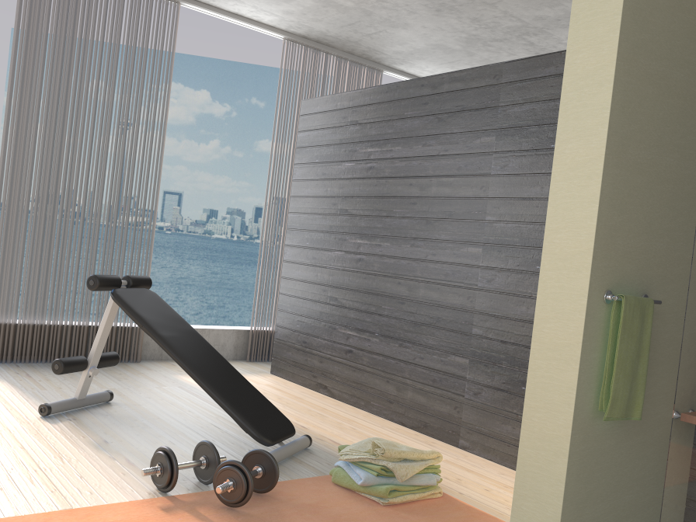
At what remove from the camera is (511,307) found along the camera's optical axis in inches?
142

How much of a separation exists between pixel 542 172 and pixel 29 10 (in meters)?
3.47

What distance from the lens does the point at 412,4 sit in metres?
4.78

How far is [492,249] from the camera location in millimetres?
3738

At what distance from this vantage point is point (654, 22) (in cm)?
240

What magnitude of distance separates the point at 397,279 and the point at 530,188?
1.09 m

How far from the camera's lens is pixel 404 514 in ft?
8.89

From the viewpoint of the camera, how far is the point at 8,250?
4.60m

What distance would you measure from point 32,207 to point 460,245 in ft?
9.43

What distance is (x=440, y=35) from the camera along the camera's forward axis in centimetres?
536

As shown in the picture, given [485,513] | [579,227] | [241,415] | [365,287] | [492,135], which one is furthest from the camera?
[365,287]

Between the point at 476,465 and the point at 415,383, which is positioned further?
the point at 415,383

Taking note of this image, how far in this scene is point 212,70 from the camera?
33758 mm

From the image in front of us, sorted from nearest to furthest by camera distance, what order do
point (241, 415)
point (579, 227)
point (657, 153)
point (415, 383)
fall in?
point (579, 227)
point (657, 153)
point (241, 415)
point (415, 383)

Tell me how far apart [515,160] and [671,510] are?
81.5 inches

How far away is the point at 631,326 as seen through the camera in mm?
2343

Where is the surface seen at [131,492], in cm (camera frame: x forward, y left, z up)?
(261, 82, -88)

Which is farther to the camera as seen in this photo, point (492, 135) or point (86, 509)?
point (492, 135)

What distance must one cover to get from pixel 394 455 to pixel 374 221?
2.00m

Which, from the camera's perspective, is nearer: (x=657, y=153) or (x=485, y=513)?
(x=657, y=153)

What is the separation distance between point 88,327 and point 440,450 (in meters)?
2.77

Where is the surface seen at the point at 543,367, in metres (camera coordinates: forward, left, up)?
(2.39, -0.68, -0.37)

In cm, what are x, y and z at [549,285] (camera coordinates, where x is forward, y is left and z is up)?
(240, -70, -9)
